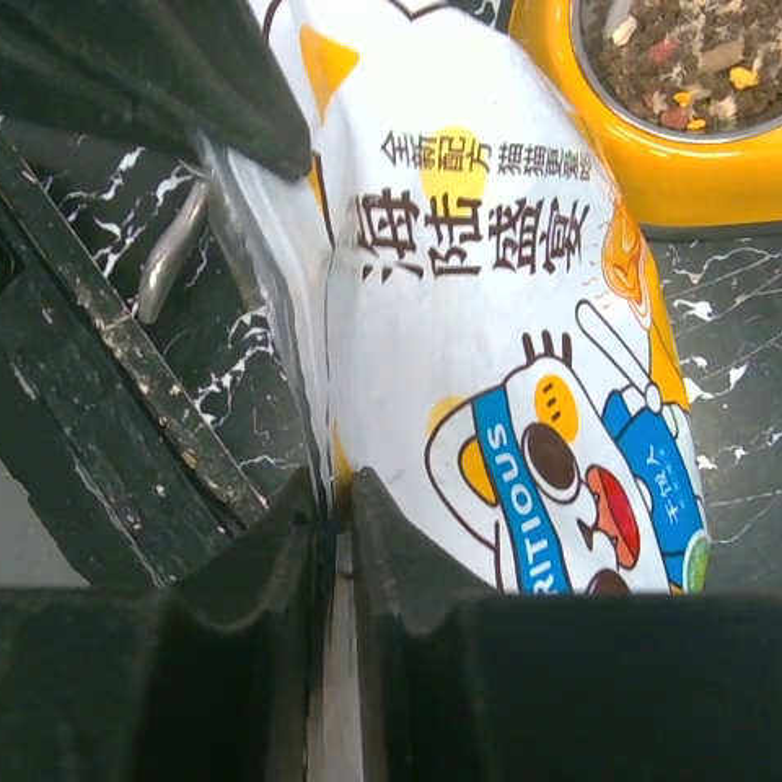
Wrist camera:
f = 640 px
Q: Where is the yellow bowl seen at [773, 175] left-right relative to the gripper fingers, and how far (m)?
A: 0.218 meters to the right.
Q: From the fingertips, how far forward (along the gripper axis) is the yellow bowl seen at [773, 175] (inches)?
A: Approx. 8.3 inches.
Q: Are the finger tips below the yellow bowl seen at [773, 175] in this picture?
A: Yes.
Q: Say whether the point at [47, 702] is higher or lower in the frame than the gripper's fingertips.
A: Lower.
